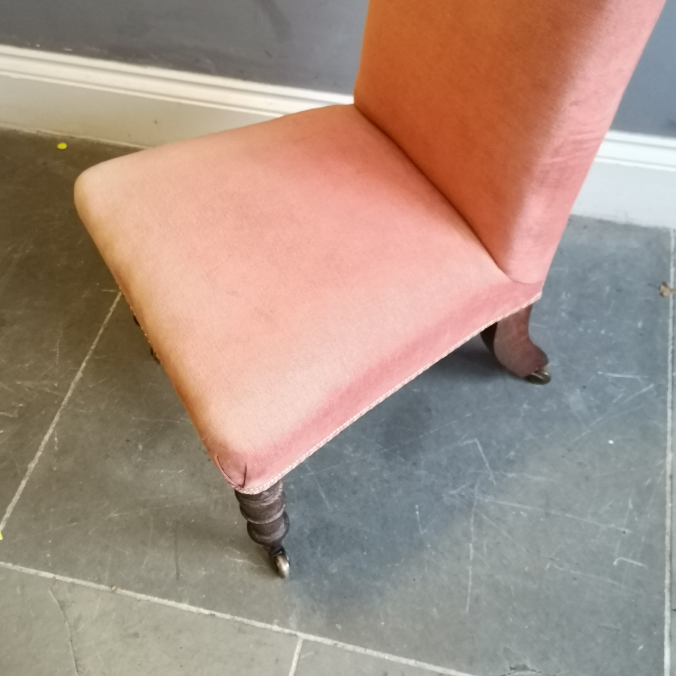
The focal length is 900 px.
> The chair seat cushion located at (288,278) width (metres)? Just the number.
0.493
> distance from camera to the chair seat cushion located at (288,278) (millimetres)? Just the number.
1114
